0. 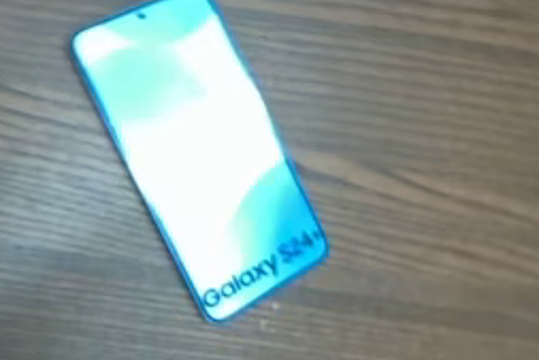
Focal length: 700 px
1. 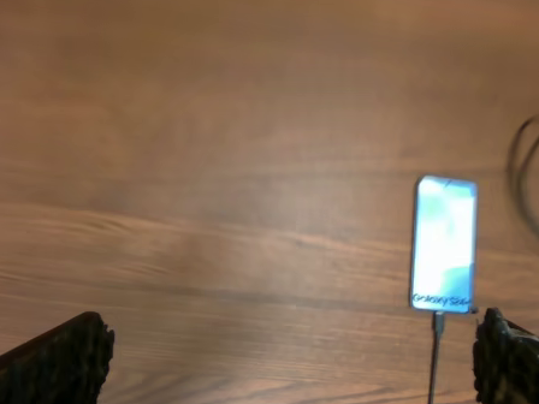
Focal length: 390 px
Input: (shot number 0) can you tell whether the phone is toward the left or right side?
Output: left
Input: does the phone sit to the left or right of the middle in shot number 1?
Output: right
